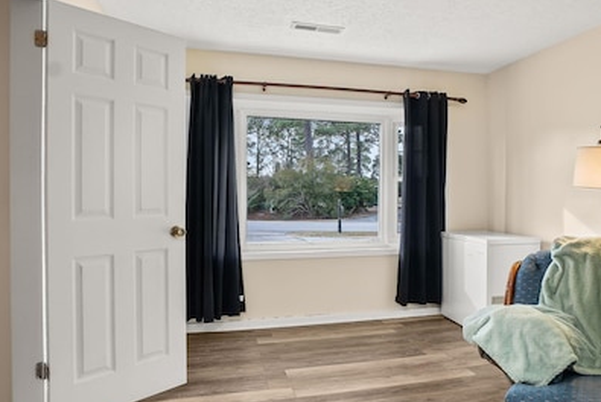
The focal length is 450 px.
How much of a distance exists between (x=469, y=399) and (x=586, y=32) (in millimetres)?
2680

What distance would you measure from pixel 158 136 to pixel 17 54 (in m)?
0.73

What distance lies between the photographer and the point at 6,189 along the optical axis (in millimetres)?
2234

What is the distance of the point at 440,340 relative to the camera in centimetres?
349

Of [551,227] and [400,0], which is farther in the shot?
[551,227]

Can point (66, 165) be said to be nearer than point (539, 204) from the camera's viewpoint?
Yes

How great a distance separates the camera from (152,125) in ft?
8.70

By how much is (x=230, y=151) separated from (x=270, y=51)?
2.98ft

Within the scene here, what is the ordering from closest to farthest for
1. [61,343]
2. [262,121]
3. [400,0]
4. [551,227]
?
[61,343], [400,0], [551,227], [262,121]

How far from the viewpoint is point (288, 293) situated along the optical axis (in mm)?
3989

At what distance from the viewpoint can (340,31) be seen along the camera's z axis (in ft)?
10.9

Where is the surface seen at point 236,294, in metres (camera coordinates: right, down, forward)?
(-0.51, 0.76, 3.77)

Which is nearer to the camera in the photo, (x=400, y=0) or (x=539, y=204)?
(x=400, y=0)

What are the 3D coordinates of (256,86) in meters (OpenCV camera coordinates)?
(-0.36, -0.97, 3.89)

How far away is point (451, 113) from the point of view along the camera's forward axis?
4229mm

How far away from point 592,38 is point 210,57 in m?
2.94

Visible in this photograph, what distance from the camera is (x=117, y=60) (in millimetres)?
2488

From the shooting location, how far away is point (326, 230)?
424cm

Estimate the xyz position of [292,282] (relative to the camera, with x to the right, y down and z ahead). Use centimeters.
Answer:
(-5, 71, 400)

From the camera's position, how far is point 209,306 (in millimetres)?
3687

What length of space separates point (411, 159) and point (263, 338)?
2.00 meters

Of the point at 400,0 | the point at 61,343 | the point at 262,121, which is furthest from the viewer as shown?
the point at 262,121

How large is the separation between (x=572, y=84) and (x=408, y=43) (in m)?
1.29
